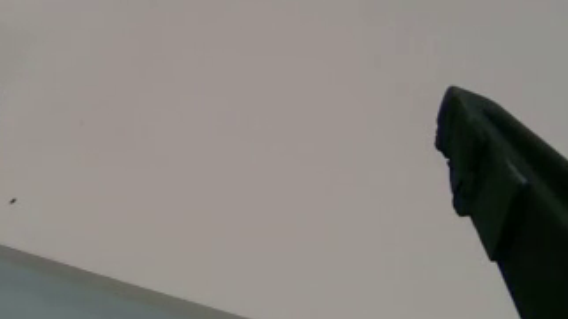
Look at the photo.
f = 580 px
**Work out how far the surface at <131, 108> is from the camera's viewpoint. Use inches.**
That's 16.5 in.

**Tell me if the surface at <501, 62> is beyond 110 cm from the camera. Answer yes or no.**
no

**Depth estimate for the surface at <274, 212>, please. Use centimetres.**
It's about 36.1 cm away.

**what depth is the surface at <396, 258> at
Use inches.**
13.6 in, roughly.

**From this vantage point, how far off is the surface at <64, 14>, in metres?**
It's 0.505 m away.

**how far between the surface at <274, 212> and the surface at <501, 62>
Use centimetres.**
That's roughly 25.6 cm.

